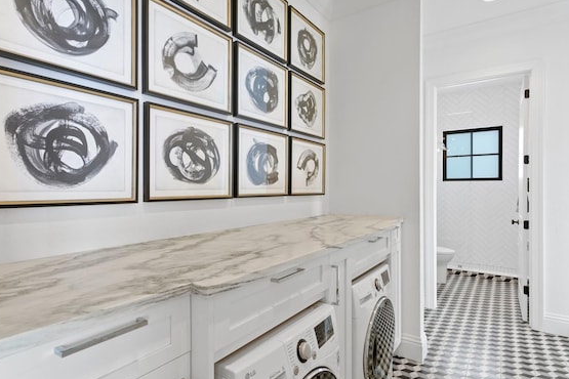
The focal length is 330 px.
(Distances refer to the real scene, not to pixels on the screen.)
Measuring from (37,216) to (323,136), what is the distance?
6.49 ft

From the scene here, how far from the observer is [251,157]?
190 centimetres

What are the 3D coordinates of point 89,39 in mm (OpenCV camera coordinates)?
(-673, -519, 1129)

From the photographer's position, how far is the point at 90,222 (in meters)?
1.17

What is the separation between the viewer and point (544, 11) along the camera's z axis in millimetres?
2776

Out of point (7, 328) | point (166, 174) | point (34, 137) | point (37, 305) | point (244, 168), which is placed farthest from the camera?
point (244, 168)

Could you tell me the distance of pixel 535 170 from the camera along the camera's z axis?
9.26 ft

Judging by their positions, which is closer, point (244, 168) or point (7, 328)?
point (7, 328)

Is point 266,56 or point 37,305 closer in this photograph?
point 37,305

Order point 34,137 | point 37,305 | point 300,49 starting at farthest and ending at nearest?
point 300,49
point 34,137
point 37,305

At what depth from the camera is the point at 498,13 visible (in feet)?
9.56

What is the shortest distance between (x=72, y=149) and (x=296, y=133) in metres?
1.48

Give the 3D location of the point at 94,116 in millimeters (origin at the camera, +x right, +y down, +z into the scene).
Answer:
(-669, -259, 1160)

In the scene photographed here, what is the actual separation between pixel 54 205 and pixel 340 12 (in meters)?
2.43

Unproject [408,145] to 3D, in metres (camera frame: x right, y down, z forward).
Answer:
(0.87, -0.31, 2.35)

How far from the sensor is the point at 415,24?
2.31 metres

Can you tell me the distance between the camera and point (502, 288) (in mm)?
3835

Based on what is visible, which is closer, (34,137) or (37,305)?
(37,305)

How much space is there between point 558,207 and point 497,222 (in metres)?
1.66

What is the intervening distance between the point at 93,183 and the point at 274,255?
0.68 meters

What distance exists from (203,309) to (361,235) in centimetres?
96

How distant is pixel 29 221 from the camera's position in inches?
40.1

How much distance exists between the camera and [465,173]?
459cm
